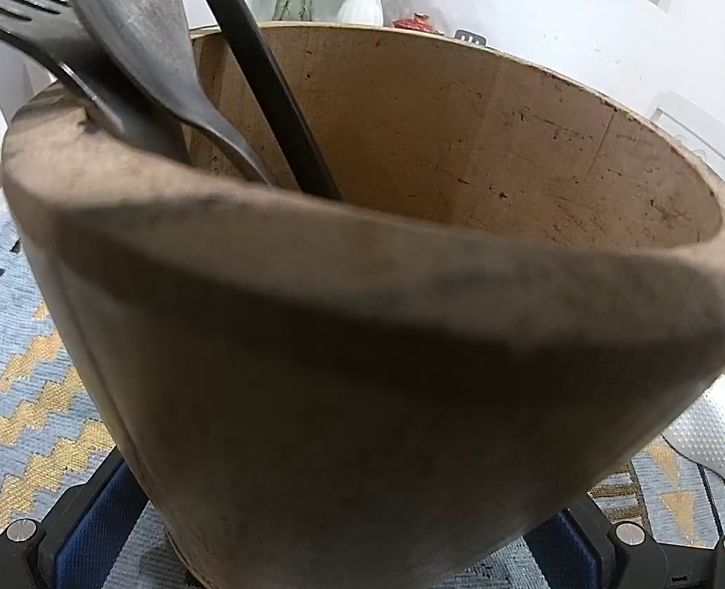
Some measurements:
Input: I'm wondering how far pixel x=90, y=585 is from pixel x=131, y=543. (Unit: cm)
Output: 4.2 centimeters
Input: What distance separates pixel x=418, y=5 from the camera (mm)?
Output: 797 millimeters
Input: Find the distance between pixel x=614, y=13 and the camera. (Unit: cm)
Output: 75.9 centimeters
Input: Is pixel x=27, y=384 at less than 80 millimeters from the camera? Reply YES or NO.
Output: NO
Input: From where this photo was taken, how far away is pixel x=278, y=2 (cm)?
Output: 71.7 centimeters
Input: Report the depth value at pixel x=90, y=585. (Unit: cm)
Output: 6.0 centimeters
